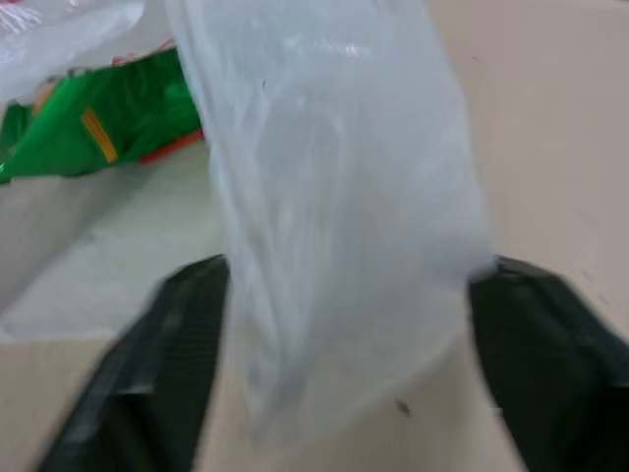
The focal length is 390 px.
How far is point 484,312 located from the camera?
3.38 inches

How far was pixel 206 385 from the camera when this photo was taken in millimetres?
75

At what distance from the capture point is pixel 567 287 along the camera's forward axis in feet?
0.239

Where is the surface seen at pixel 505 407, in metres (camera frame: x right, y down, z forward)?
(0.041, 0.036, 0.081)

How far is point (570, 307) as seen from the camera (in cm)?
6.9

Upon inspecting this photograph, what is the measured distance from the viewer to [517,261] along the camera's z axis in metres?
0.089

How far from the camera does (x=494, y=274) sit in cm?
8.1

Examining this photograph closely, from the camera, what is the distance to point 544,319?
0.221 ft

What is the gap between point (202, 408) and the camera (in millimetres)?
73

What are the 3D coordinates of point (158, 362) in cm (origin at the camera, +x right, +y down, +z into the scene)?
(-2.3, 2.0, 6.0)

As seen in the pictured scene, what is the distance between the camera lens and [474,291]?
89mm
